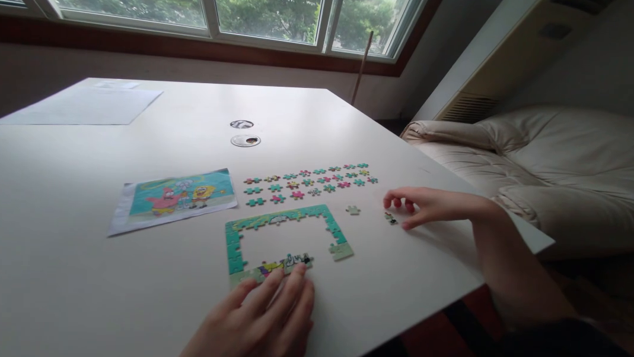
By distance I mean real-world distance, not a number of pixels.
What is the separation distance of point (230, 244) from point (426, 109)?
6.710ft

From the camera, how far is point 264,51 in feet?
3.610

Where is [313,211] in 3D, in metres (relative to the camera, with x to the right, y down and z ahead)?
(-0.006, 0.068, 0.301)

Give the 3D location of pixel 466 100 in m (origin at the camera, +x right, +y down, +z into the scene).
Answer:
(1.240, -0.866, 1.426)

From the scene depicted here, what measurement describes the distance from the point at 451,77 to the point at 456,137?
2.126 ft

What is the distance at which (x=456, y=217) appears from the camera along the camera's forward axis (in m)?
0.243

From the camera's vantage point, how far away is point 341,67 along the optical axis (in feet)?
4.383

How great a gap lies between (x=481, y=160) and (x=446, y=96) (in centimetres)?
75.5

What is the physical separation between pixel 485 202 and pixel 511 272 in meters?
0.107

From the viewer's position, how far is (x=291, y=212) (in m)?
0.294

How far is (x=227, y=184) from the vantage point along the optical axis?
31.6cm

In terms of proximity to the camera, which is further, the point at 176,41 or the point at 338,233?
the point at 176,41

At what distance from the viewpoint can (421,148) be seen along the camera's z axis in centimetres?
133.7

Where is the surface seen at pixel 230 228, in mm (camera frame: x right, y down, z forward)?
(-119, 89, 262)

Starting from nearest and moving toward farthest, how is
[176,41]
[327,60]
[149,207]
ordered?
[149,207] < [176,41] < [327,60]

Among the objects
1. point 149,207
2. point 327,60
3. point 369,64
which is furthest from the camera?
point 369,64

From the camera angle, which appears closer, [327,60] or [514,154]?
[327,60]

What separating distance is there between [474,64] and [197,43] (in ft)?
6.222

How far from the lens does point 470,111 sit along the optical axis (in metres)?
1.504

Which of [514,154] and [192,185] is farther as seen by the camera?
[514,154]

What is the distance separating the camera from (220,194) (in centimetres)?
30.2

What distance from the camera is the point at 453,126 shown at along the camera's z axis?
135.8 cm

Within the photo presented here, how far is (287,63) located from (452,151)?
149.2 cm
